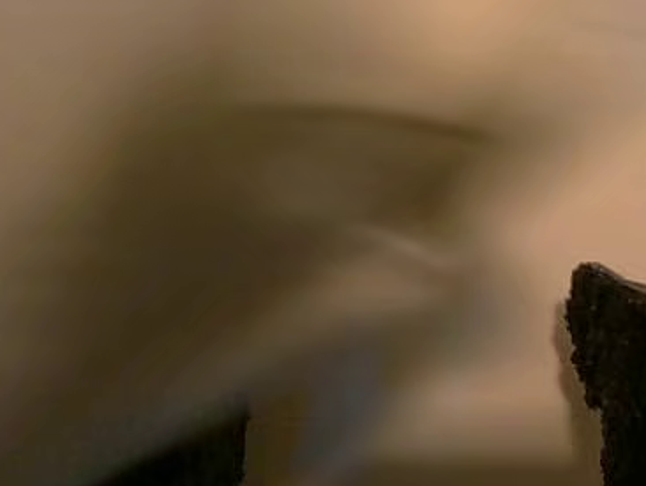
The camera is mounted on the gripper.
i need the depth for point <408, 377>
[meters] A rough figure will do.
Maybe 0.10 meters.
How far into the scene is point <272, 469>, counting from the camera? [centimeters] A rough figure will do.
The depth is 9 centimeters.
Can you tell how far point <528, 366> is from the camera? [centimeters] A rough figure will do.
10 centimeters, roughly.
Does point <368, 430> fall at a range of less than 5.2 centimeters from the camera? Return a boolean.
False
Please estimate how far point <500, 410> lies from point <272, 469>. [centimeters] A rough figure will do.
Close to 3 centimeters.
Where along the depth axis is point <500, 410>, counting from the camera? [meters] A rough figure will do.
The depth is 0.10 meters.
